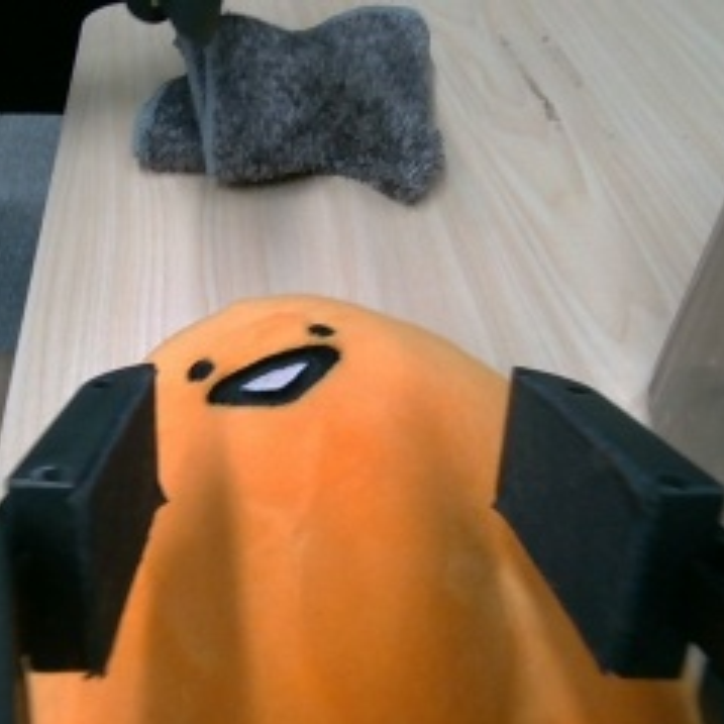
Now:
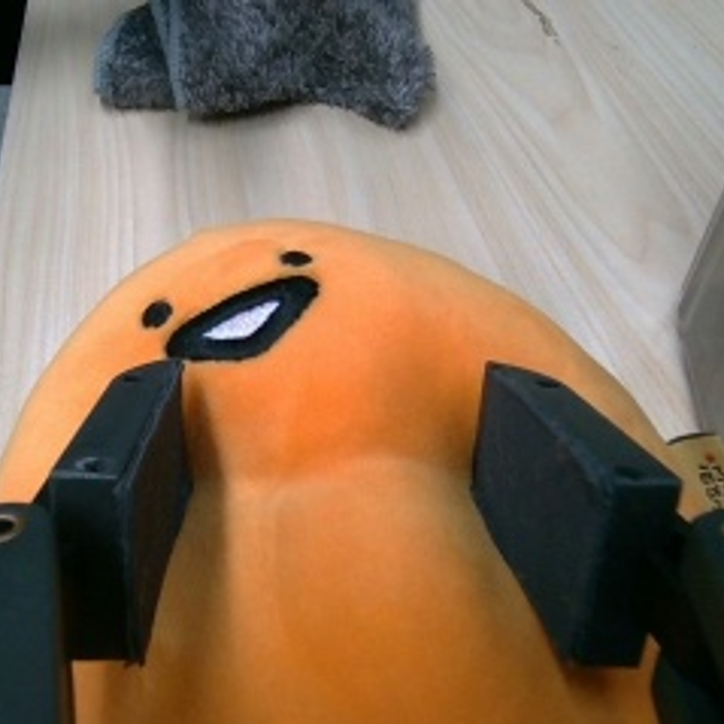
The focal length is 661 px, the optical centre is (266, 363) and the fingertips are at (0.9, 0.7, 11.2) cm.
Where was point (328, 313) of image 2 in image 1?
[348, 375]
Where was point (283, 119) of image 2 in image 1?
[303, 189]
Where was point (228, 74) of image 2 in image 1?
[256, 148]
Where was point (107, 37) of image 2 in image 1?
[147, 106]
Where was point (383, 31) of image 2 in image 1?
[397, 117]
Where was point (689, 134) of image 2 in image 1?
[673, 222]
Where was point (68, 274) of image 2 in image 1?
[103, 324]
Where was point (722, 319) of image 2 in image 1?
[689, 399]
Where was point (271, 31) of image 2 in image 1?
[296, 112]
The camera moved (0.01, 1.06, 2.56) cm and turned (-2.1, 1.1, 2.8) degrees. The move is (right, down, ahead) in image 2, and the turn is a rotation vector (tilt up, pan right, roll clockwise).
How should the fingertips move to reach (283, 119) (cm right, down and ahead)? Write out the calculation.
Match in image 1: (303, 189)
Lens distortion: small
Without the rotation = (303, 189) rotated by (2.1, -1.1, -2.8) degrees = (281, 162)
Parallax in y = 162 − 119 = 43 px
Pixels from centre = 162 − 363 = -201 px
Depth = (focal length × move down − pixels from centre × move ahead) ÷ parallax = (661 × 1.06 − (-201) × 2.56) ÷ 43 = (700.66 − (-514.56)) ÷ 43 = 1215.22 ÷ 43 = 28.3 cm
Right of the camera = (x − centre x) × depth ÷ focal length = (283 − 266) × 28.3 ÷ 661 = 0.7 cm
Down from the camera = (y − centre y) × depth ÷ focal length = (119 − 363) × 28.3 ÷ 661 = -10.4 cm
From the fingertips = (right, down, depth) − fingertips = (0.7, -10.4, 28.3) − (0.9, 0.7, 11.2) = (-0.2, -11.1, 17.1) cm
Is that point where the fingertips would close? no
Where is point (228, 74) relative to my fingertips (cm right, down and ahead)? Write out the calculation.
Match in image 1: (256, 148)
Lens distortion: small
Without the rotation = (256, 148) rotated by (2.1, -1.1, -2.8) degrees = (232, 122)
Parallax in y = 122 − 74 = 48 px
Pixels from centre = 122 − 363 = -241 px
Depth = (focal length × move down − pixels from centre × move ahead) ÷ parallax = (661 × 1.06 − (-241) × 2.56) ÷ 48 = (700.66 − (-616.96)) ÷ 48 = 1317.62 ÷ 48 = 27.5 cm
Right of the camera = (x − centre x) × depth ÷ focal length = (228 − 266) × 27.5 ÷ 661 = -1.6 cm
Down from the camera = (y − centre y) × depth ÷ focal length = (74 − 363) × 27.5 ÷ 661 = -12.0 cm
From the fingertips = (right, down, depth) − fingertips = (-1.6, -12.0, 27.5) − (0.9, 0.7, 11.2) = (-2.5, -12.7, 16.3) cm
Is that point where the fingertips would close? no
